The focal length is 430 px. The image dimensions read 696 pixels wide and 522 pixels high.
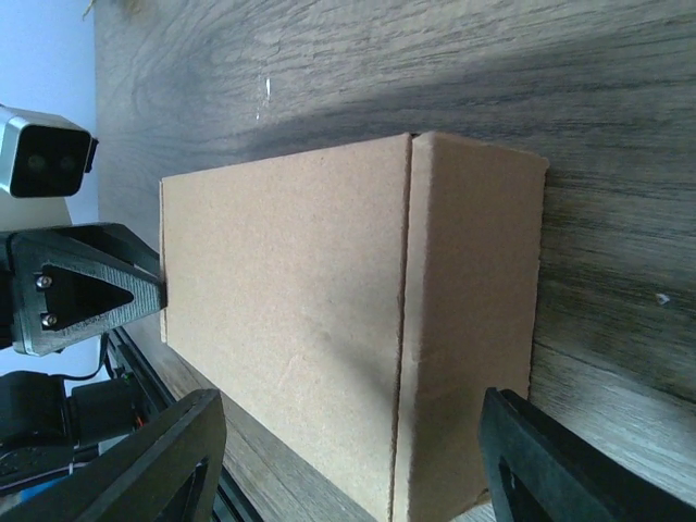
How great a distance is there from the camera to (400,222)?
0.293 feet

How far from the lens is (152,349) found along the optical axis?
1.458 feet

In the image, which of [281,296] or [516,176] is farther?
[281,296]

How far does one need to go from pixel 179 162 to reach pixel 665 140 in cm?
32.8

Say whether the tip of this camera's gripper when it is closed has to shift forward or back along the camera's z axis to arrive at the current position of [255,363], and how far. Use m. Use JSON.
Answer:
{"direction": "forward", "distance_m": 0.050}

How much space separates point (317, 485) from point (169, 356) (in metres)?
0.240

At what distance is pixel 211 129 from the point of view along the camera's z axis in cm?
29.2

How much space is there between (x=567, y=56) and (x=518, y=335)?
7.5cm

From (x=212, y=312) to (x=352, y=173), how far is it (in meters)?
0.101

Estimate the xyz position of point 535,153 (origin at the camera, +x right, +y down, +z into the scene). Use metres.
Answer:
(0.053, -0.030, 0.119)

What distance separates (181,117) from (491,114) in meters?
0.282

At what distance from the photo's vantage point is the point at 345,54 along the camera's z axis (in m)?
0.179

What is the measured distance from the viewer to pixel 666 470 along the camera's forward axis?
0.099m

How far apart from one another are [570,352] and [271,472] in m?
0.204

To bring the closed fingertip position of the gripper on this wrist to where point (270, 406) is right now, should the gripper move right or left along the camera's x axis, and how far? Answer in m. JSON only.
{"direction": "left", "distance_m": 0.026}

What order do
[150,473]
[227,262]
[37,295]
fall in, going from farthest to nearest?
[37,295], [227,262], [150,473]

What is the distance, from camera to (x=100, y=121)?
0.589 meters

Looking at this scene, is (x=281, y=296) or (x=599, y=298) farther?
(x=281, y=296)

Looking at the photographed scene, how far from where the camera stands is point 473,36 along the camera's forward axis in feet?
0.432

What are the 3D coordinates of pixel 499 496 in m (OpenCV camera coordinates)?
(0.032, 0.049, 0.088)

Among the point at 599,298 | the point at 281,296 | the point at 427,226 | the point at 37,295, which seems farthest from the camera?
the point at 37,295

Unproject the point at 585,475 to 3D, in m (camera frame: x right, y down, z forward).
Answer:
(0.034, 0.030, 0.059)

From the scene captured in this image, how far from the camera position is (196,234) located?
0.185 meters

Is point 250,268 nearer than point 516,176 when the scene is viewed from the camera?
No

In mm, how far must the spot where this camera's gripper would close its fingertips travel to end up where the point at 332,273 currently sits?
34

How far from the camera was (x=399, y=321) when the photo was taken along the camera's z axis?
0.298 feet

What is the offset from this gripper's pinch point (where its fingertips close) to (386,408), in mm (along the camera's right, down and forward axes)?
(7, -2, -1)
